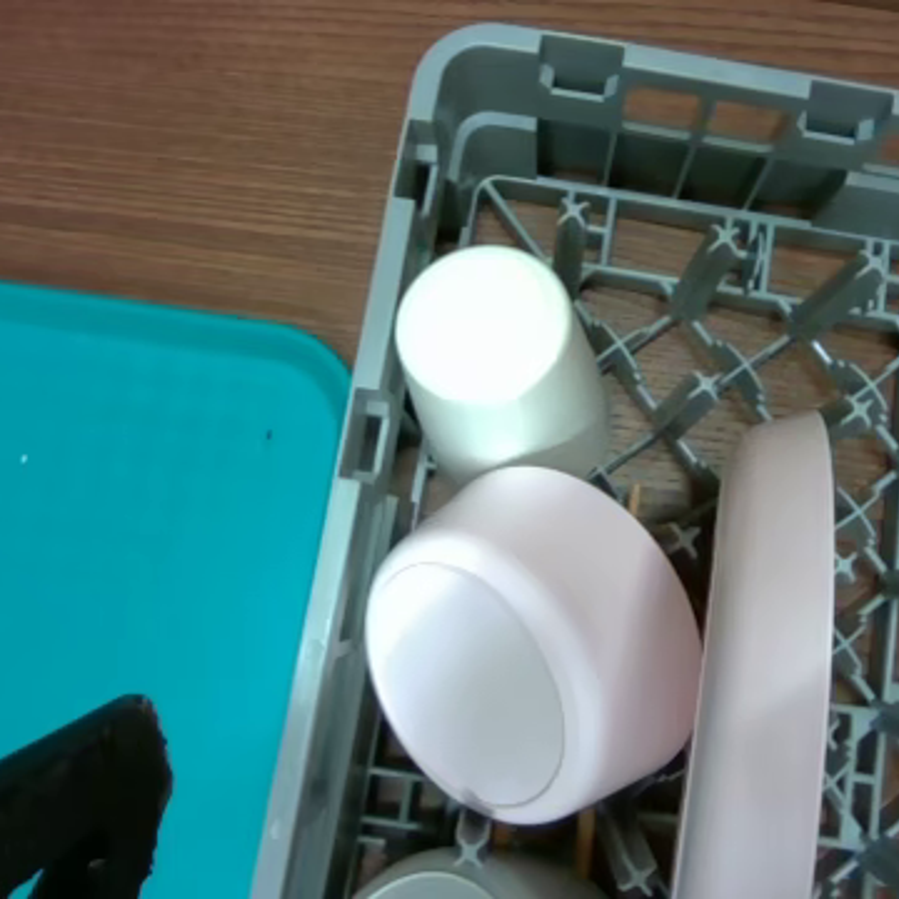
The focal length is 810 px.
gripper pushed 0.3 m where it points... still short of the white cup near (490, 358)?
Nope.
Give the distance from the end effector fingertips to the pale pink bowl near (530, 638).
Around 0.147 m.
Is the white cup near (490, 358) left or right of the robot hand?
Left.
